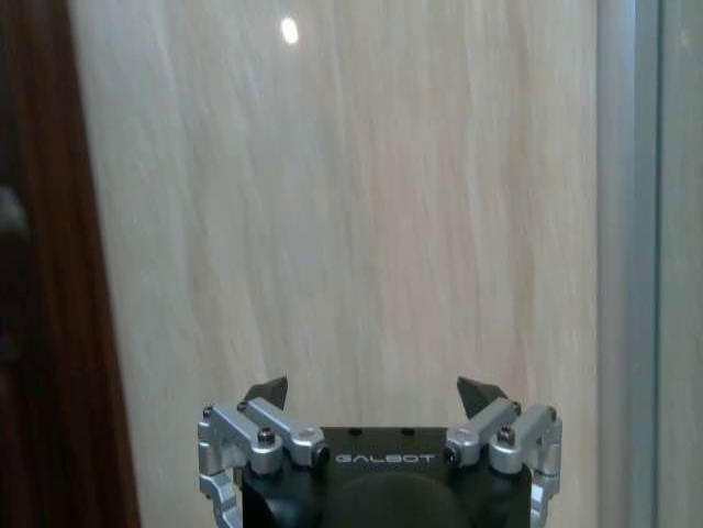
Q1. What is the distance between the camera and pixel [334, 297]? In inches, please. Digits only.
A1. 10.9

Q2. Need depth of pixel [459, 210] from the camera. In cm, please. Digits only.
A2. 27.2

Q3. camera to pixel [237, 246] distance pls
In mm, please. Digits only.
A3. 274

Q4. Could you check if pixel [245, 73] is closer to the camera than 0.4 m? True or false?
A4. True.

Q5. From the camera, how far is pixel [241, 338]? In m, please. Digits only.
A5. 0.280

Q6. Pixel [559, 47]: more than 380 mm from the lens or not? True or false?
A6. False.

